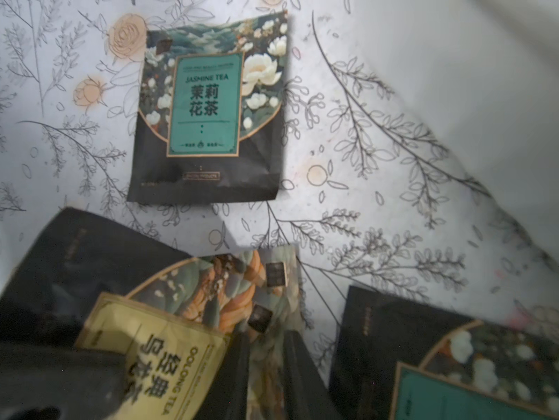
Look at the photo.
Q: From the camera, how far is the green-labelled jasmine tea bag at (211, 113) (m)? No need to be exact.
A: I'd estimate 0.11m.
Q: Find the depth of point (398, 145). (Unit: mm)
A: About 104mm from the camera.
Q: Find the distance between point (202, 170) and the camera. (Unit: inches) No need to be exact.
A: Point (202, 170) sits about 4in away.
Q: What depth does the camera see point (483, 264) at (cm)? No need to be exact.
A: Its depth is about 9cm.
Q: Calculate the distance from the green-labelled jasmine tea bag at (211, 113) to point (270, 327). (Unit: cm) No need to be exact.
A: I get 10cm.
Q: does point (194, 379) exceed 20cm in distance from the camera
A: no
